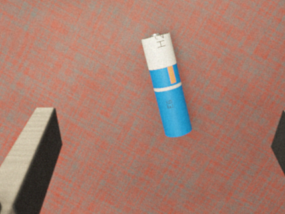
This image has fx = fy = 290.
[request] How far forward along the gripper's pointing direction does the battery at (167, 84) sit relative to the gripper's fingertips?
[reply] 72 millimetres
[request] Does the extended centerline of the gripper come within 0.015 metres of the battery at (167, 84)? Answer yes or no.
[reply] no
